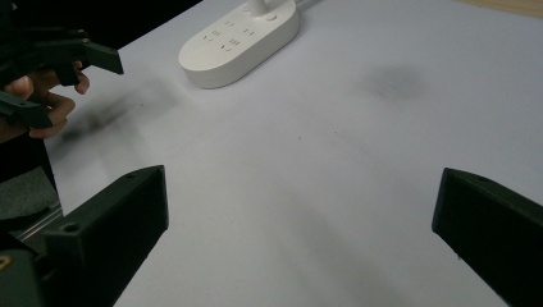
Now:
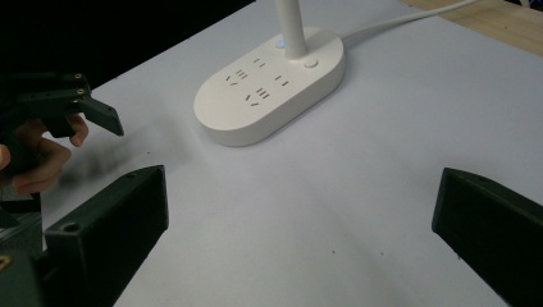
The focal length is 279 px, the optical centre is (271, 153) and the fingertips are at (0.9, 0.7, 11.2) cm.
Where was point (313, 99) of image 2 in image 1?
[275, 45]
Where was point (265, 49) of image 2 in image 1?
[234, 14]
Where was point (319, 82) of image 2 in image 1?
[279, 29]
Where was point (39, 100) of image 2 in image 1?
[51, 45]
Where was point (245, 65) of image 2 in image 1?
[218, 27]
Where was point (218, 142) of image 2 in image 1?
[200, 86]
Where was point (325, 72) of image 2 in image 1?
[283, 21]
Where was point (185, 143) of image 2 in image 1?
[172, 93]
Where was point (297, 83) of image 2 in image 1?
[261, 32]
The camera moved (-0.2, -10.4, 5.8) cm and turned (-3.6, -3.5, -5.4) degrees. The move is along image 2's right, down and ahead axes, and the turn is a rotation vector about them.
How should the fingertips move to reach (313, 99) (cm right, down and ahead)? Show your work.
Match in image 1: (275, 45)
Lens distortion: small
Corrected for the turn = (275, 45) rotated by (3.6, 3.5, 5.4) degrees = (304, 26)
Shift in y = 26 - 99 = -73 px
Pixels from centre = 26 - 153 = -127 px
Depth = (focal length * move down - pixels from centre * move ahead) / shift = (279 * (-10.4) - (-127) * 5.8) / (-73) = (-2901.6 - (-736.6)) / (-73) = -2165 / (-73) = 29.7 cm
Right of the camera = (x - centre x) * depth / focal length = (313 - 271) * 29.7 / 279 = 4.5 cm
Down from the camera = (y - centre y) * depth / focal length = (99 - 153) * 29.7 / 279 = -5.7 cm
From the fingertips = (right, down, depth) - fingertips = (4.5, -5.7, 29.7) - (0.9, 0.7, 11.2) = (3.6, -6.4, 18.5) cm
Is that point where the fingertips would close? no
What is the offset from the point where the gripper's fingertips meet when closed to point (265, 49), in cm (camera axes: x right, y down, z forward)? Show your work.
Match in image 1: (234, 14)
Lens distortion: small
Corrected for the turn = (234, 14) rotated by (3.6, 3.5, 5.4) degrees = (265, -10)
Shift in y = -10 - 49 = -59 px
Pixels from centre = -10 - 153 = -163 px
Depth = (focal length * move down - pixels from centre * move ahead) / shift = (279 * (-10.4) - (-163) * 5.8) / (-59) = (-2901.6 - (-945.4)) / (-59) = -1956.2 / (-59) = 33.2 cm
Right of the camera = (x - centre x) * depth / focal length = (265 - 271) * 33.2 / 279 = -0.7 cm
Down from the camera = (y - centre y) * depth / focal length = (49 - 153) * 33.2 / 279 = -12.4 cm
From the fingertips = (right, down, depth) - fingertips = (-0.7, -12.4, 33.2) - (0.9, 0.7, 11.2) = (-1.6, -13.1, 22.0) cm
Is that point where the fingertips would close? no
